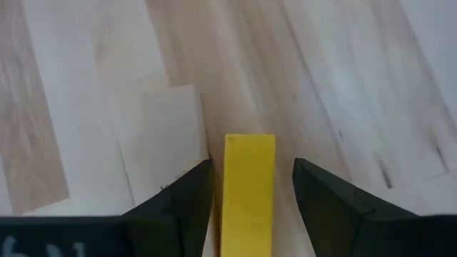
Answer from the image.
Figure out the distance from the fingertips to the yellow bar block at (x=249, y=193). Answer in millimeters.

14

